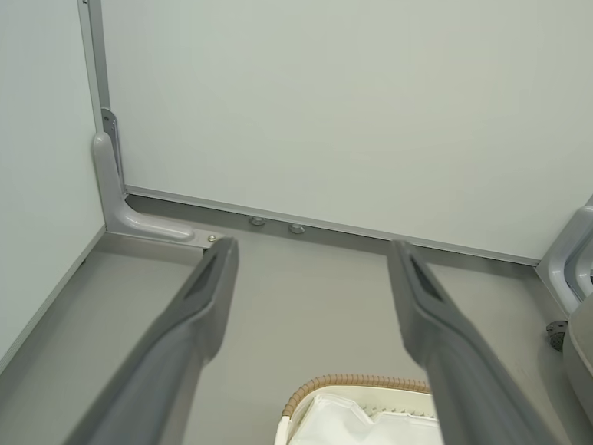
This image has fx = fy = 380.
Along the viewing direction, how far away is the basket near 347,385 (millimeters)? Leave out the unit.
433
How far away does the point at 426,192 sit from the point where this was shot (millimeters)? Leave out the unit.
739
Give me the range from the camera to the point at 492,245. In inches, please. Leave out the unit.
31.9
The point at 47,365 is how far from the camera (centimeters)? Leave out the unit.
53.2
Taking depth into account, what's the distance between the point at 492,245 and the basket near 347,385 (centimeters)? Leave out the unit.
54.8
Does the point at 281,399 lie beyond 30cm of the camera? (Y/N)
Y
